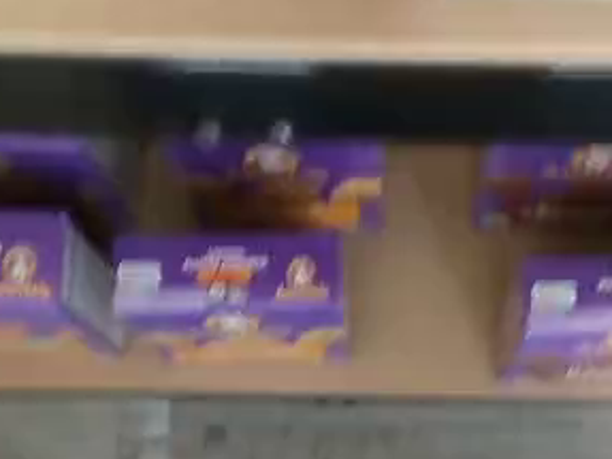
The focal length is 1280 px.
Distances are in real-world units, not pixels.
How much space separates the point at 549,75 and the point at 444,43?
32 mm

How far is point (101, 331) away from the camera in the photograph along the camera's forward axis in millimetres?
896

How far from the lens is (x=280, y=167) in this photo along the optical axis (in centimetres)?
85.0

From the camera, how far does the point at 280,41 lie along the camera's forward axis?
32.0cm

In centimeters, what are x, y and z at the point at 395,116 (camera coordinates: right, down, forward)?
(2.5, -3.1, 36.0)

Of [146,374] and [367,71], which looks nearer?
[367,71]

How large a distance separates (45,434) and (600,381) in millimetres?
441

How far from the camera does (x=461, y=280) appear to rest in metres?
0.962

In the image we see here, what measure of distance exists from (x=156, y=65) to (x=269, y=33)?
0.113 ft

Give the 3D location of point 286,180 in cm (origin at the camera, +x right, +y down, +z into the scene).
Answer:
(-1.3, -3.3, 87.3)

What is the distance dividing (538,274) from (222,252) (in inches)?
7.48

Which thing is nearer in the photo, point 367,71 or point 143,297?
point 367,71

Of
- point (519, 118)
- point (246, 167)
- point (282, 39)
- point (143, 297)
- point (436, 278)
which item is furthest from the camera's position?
point (436, 278)

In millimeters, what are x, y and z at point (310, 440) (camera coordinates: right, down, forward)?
(3, 168, 1016)

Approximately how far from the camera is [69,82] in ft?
1.145

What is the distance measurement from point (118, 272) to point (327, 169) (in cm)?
15.9

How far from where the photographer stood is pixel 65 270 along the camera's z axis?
2.598ft

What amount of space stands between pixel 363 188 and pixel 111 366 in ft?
0.793

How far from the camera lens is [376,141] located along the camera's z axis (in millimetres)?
378

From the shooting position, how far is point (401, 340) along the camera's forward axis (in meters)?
0.954

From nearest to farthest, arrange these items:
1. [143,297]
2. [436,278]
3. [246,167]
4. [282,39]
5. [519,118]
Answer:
[282,39] → [519,118] → [143,297] → [246,167] → [436,278]

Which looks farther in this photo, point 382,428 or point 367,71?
point 382,428

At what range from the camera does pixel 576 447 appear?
0.998 meters
